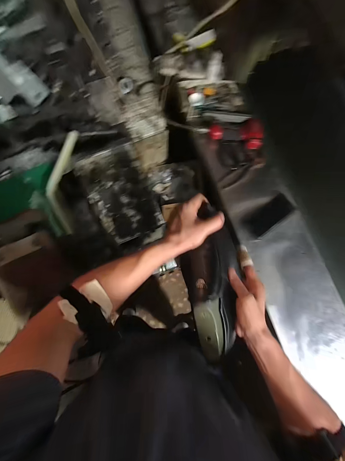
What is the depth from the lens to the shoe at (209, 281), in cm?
43.6
